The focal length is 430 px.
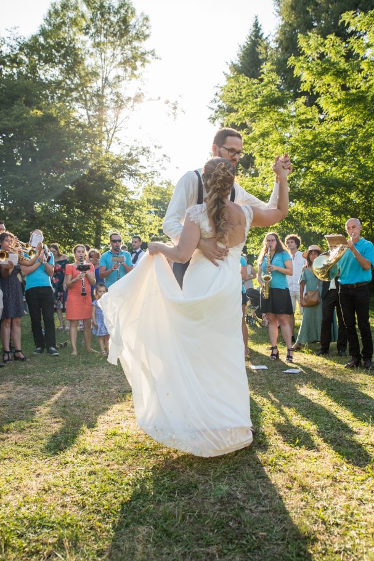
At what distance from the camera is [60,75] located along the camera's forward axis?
2641 cm

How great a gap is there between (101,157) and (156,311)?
2260 cm

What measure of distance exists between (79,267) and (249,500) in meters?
7.43

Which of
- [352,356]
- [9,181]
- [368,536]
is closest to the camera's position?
[368,536]

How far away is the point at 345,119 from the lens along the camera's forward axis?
45.7 ft

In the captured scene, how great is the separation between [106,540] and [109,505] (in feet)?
1.31

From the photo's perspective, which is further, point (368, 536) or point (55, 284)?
point (55, 284)

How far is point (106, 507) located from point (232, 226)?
2375 mm

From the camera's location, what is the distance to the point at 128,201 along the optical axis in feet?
87.9

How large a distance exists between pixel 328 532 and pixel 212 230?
2.32m

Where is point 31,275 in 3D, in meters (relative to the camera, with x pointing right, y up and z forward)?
(-3.41, 0.11, 9.51)

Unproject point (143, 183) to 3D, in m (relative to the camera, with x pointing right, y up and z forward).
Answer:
(-2.73, 6.14, 27.38)

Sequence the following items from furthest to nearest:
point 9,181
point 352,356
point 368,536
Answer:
point 9,181 → point 352,356 → point 368,536

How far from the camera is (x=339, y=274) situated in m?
8.50

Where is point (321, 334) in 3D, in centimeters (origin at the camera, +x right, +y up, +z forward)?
(289, -116, 937)

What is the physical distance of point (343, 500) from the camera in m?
2.97

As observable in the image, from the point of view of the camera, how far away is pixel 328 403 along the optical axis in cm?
537

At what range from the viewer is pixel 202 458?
3.69 meters

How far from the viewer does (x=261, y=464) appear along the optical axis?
356 centimetres

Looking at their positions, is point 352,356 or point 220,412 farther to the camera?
point 352,356

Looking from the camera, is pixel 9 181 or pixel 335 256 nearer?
pixel 335 256

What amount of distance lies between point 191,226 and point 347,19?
46.9 feet

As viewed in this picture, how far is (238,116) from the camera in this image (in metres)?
16.1
